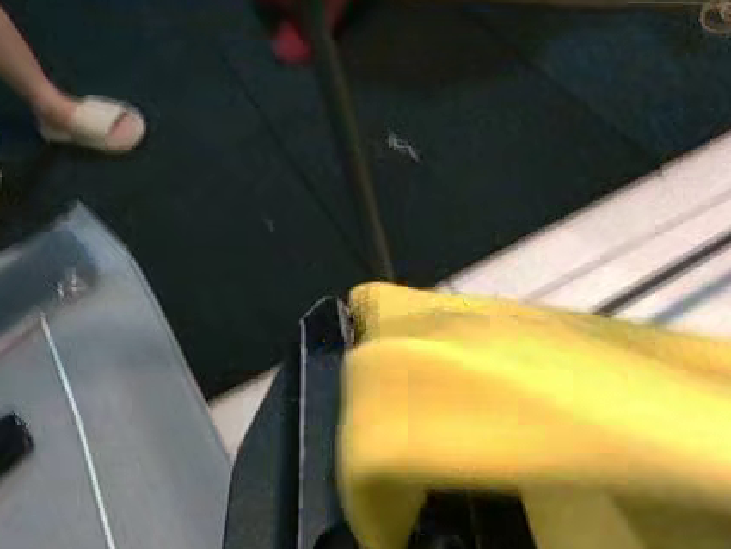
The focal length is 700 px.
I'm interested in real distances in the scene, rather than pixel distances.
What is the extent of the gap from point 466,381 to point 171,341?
59.4cm

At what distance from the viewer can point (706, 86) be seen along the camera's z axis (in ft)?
3.674

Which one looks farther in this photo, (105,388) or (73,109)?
(73,109)

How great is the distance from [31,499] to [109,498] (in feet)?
0.211

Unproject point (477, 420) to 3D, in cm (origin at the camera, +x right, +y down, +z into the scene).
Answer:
(1.0, 1.4, 6.7)

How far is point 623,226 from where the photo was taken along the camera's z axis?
101.7cm

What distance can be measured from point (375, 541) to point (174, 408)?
54.9cm

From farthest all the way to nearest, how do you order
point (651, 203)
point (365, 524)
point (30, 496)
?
point (651, 203) > point (30, 496) > point (365, 524)

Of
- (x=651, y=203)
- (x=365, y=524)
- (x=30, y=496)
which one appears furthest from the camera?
(x=651, y=203)

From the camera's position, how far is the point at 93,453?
55.3cm

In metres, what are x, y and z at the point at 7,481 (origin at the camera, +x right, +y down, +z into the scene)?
(-0.287, 0.166, 0.544)

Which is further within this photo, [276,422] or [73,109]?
[73,109]

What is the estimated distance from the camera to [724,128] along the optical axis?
107.4cm

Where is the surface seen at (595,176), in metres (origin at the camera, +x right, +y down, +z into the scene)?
(0.339, -0.146, 1.062)

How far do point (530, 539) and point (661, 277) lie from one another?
3.152 feet

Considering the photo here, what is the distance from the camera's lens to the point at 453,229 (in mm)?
1053

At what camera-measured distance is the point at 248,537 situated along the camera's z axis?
69 millimetres

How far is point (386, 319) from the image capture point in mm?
83

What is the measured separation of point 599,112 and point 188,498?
2.923 feet

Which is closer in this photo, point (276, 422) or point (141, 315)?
point (276, 422)

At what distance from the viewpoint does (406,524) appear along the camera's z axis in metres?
0.069

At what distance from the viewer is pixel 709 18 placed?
120.0cm

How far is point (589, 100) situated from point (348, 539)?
3.866 ft
